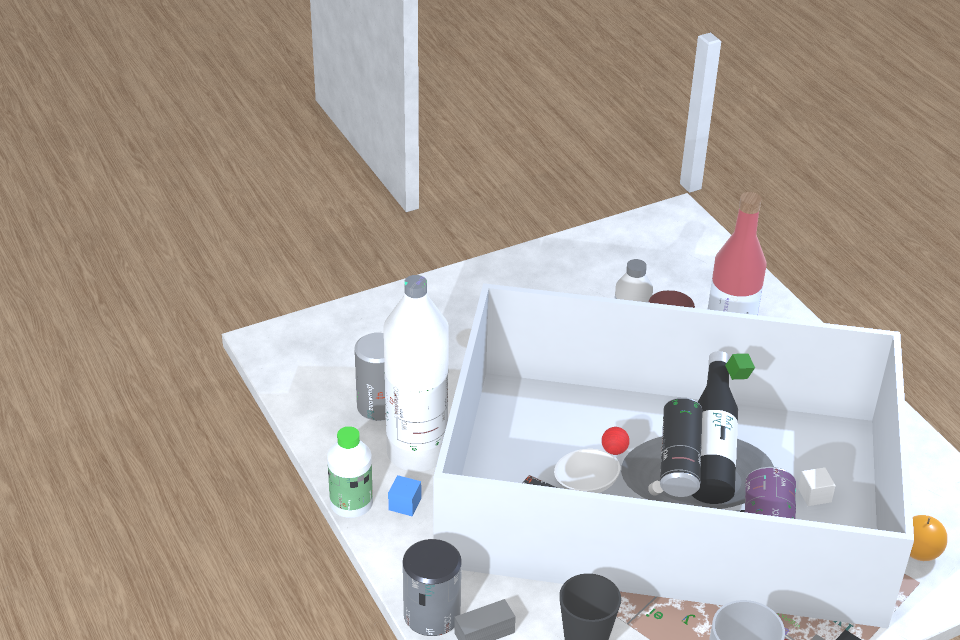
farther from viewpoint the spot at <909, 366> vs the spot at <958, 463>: the spot at <909, 366>
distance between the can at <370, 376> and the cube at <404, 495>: 0.20 m
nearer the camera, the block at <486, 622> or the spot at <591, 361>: the block at <486, 622>
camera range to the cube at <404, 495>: 2.15 m
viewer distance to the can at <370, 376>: 2.25 m
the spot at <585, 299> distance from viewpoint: 2.27 m
